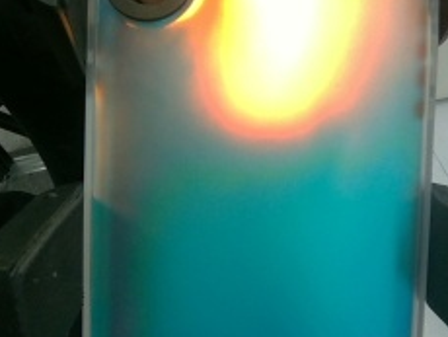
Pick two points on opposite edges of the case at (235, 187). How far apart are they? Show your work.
Actual span ≈ 6.4 cm
Endpoints: (84, 187), (427, 187)
Span in pixels = 427 - 84 = 343 px
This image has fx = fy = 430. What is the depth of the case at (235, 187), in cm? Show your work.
Distance = focal length * actual span / span in pixels = 430 * 6.4 / 343 = 8.0 cm
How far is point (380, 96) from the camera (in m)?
0.08
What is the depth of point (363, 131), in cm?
7.7
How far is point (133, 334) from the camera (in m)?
0.08
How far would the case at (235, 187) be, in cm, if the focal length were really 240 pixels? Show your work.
Distance = focal length * actual span / span in pixels = 240 * 6.4 / 343 = 4.5 cm
